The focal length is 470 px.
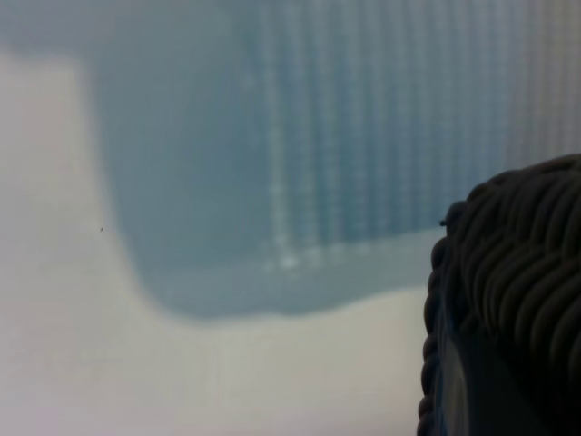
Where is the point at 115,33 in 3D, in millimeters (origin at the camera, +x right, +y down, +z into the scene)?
(-50, -48, 130)

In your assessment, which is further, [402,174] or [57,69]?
[402,174]

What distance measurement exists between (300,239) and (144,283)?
56 mm

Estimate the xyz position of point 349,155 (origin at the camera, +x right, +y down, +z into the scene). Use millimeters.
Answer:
(19, -18, 168)

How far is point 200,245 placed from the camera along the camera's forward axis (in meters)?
0.159

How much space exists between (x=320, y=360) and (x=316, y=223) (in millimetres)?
62

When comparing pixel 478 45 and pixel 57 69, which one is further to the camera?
pixel 478 45

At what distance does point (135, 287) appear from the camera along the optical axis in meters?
0.156

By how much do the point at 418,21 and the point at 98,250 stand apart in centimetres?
12.9

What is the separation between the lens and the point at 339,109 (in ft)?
0.526

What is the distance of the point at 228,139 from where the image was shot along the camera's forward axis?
15.0 centimetres

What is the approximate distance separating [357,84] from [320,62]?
0.015m

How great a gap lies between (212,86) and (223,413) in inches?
4.95

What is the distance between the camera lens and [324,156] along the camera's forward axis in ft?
0.539

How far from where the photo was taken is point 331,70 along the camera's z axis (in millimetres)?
155

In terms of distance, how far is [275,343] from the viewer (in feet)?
0.607

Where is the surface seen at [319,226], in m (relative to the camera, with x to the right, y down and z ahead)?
(0.008, 0.008, 0.173)

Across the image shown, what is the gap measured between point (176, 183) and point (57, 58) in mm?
47

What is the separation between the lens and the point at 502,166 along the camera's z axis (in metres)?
0.193

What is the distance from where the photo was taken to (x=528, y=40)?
17.8 cm
